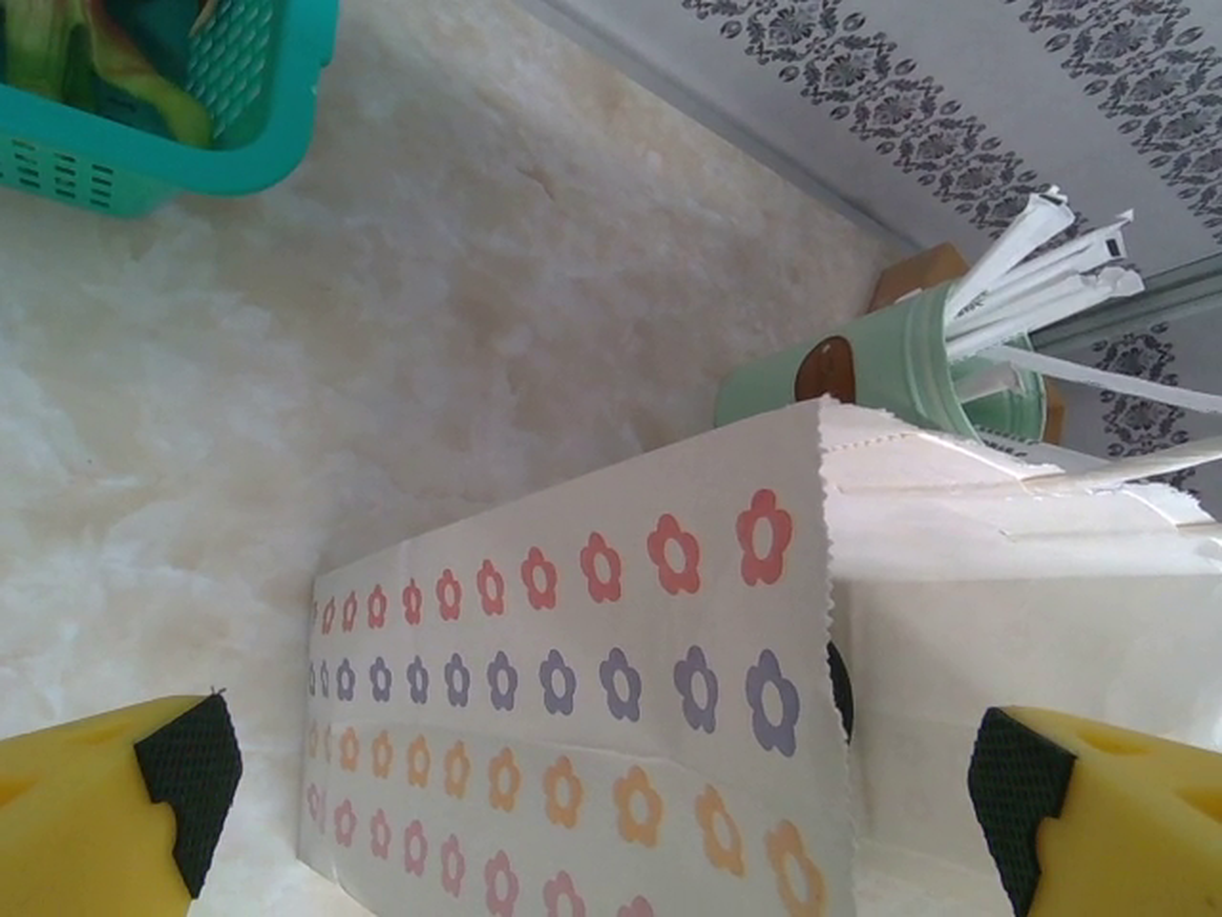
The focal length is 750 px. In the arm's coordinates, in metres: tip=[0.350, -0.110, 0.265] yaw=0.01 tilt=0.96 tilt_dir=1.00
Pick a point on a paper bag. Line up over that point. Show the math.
Paper bag: at (573, 629)
Spot straight below the gripper: (197, 705)
Gap right in the image ≈ 0.031 m
Gap up in the image ≈ 0.019 m
Image right, in the arm's axes = (cos(yaw), sin(yaw)) = (cos(0.01), sin(0.01)) = (1.000, 0.010)
Image up, in the arm's axes = (-sin(yaw), cos(yaw)) = (-0.010, 1.000)
Move = gap right × image right + gap up × image up = 0.031 × (1.000, 0.010) + 0.019 × (-0.010, 1.000) = (0.031, 0.019) m
Goal = tip + move = (0.350, -0.110) + (0.031, 0.019) = (0.381, -0.091) m
Distance to move = √(0.031² + 0.019²) = 0.036 m
Lined up before the move (within 0.02 m)? 0.036 ≥ 0.02, so no
